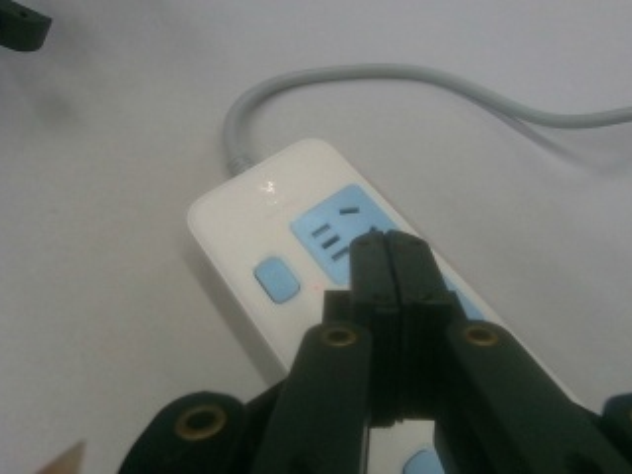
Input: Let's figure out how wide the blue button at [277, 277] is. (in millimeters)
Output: 11 millimeters
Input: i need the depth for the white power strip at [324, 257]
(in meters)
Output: 0.161 meters
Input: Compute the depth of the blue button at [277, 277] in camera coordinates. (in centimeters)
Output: 15.7 centimeters
